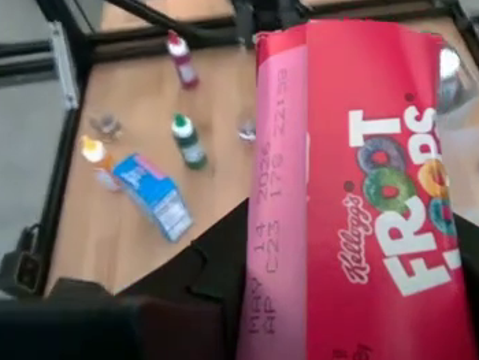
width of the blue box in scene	1.9 inches.
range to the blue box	21.3 inches.
